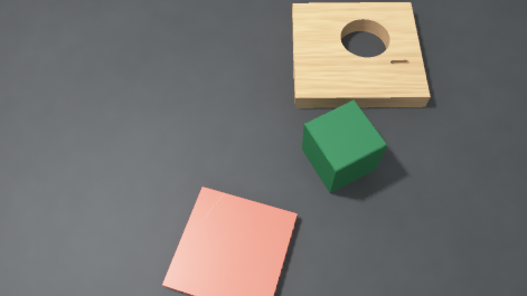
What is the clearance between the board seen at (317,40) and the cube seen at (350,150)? 0.017 m
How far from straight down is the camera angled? 27°
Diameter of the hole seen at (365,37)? 0.039 m
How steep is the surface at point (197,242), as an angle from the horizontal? 0°
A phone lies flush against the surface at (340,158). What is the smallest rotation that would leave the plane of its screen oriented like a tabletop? 0°
